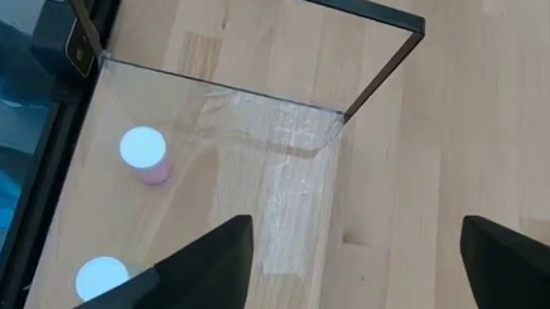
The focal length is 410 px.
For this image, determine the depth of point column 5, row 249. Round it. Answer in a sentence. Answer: From the lens, point column 5, row 249 is about 33 cm away.
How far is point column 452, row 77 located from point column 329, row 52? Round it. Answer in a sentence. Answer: Measured in 3D, the distance from point column 452, row 77 to point column 329, row 52 is 14 cm.
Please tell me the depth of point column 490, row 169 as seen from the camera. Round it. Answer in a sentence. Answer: Seen from the camera, point column 490, row 169 lies at a depth of 41 cm.
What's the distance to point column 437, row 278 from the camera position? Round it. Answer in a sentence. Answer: Along the camera's viewing axis, point column 437, row 278 is 37 cm out.
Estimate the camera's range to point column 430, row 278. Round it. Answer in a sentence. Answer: Looking through the camera, point column 430, row 278 is about 37 cm away.
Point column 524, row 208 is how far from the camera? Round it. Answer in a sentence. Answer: Point column 524, row 208 has a depth from the camera of 40 cm.
